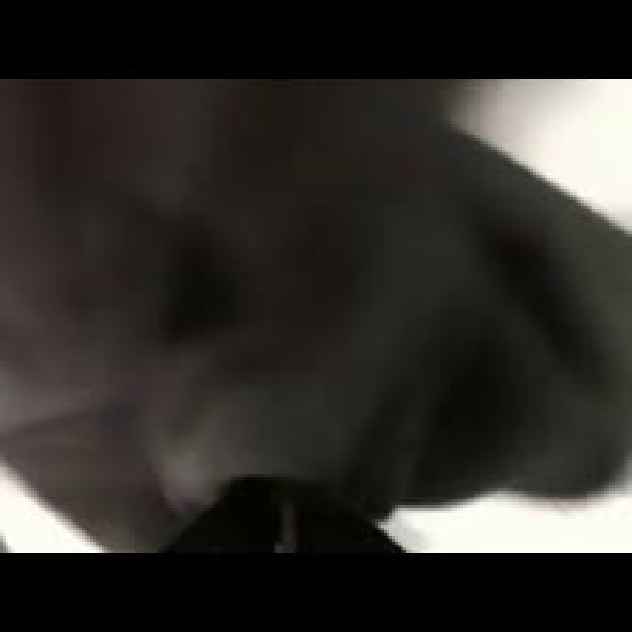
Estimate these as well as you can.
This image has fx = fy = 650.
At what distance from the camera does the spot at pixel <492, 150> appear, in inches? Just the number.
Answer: 5.1
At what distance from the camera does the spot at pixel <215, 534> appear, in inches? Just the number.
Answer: 5.4
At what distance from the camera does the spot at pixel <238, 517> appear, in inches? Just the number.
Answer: 5.8
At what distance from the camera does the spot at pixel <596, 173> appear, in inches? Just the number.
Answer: 4.6
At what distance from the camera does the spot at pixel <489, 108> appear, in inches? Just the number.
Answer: 4.9
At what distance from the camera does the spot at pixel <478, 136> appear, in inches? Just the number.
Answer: 5.1
